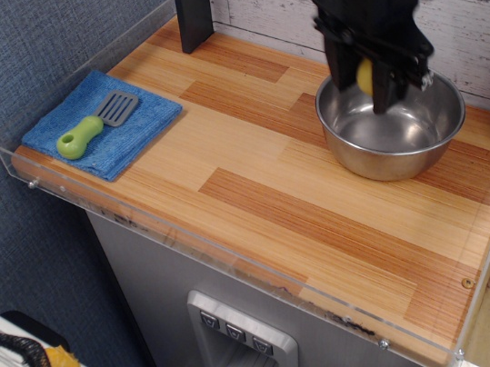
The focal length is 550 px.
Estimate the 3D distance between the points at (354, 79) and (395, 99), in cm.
4.0
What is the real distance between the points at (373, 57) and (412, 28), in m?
0.034
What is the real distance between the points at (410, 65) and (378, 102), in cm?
3.8
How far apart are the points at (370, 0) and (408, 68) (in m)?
0.052
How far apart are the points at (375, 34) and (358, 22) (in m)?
0.014
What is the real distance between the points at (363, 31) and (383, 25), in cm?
1.3
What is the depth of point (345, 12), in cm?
36.0
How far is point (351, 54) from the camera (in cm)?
40.4
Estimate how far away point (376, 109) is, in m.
0.394
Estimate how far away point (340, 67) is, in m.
0.403
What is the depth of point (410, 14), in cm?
36.4
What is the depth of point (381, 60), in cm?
36.0
